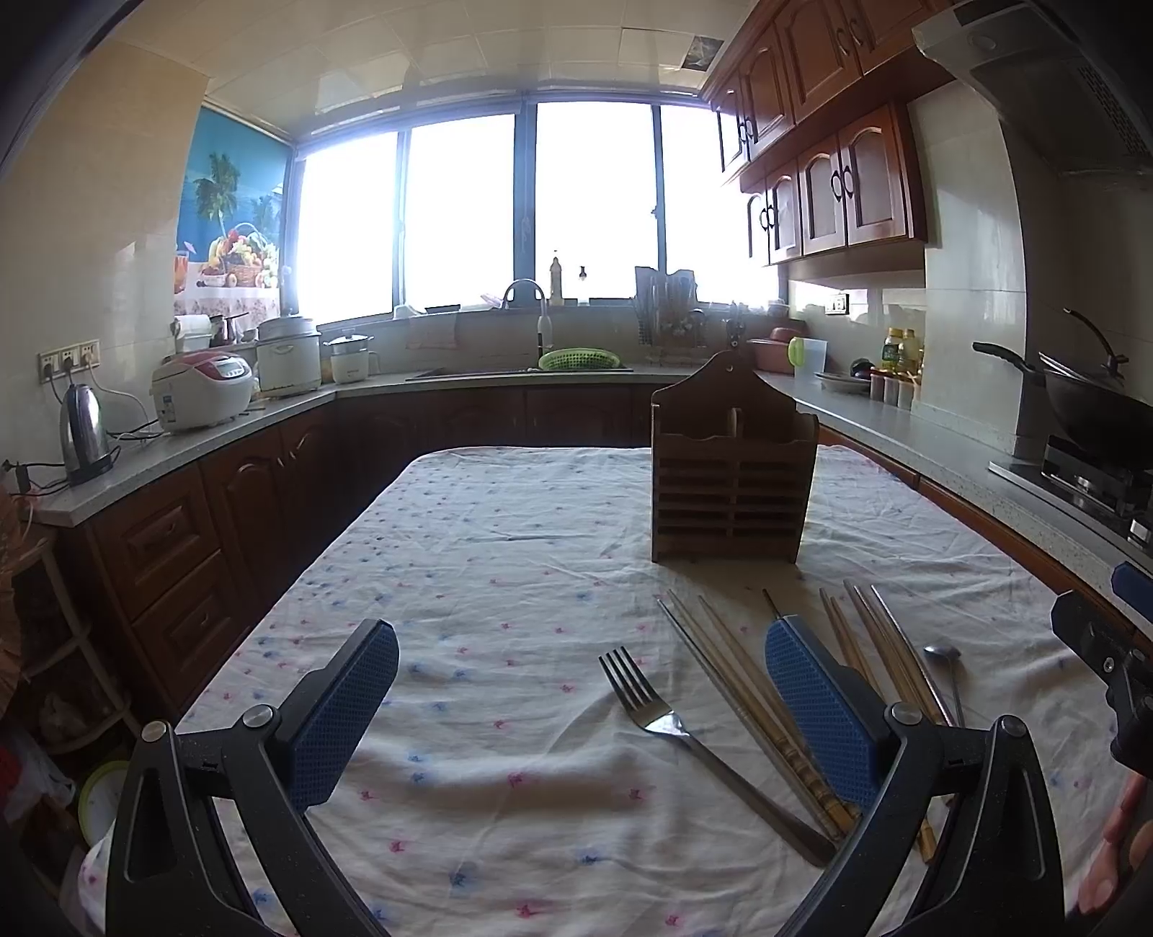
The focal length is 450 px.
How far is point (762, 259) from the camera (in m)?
1.69
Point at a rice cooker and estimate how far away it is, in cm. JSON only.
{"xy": [290, 339], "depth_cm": 128.7}
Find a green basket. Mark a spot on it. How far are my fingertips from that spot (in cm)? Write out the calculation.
Where the fingertips would meet: pixel (583, 609), depth ≈ 13.1 cm
Green basket: pixel (566, 359), depth ≈ 153.3 cm
Forward = object depth - fingertip depth = 153.3 - 13.1 = 140.2 cm
Right of the fingertips ≈ -6.1 cm
Down from the fingertips ≈ -51.1 cm
Straight-line distance = √(forward² + right² + down²) = √(140.2² + (-6.1)² + (-51.1)²) = 149.3 cm
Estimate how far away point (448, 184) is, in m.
1.80
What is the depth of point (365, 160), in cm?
168.1
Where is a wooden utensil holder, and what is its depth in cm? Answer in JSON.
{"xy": [734, 450], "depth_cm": 36.3}
